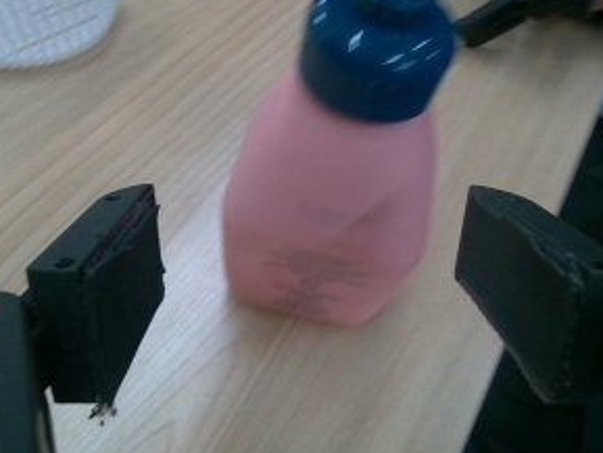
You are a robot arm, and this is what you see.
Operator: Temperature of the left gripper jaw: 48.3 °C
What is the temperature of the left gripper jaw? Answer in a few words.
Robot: 48.3 °C
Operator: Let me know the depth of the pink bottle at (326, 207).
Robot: about 13.1cm
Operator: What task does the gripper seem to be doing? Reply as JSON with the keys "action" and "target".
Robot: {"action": "moving in to grasp", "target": "pink bottle"}
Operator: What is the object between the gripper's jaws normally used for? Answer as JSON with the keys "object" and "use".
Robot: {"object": "bottle", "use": "holding and dispensing a liquid"}
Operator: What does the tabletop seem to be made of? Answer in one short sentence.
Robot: It seems to be made of light wood or a wood-look laminate.
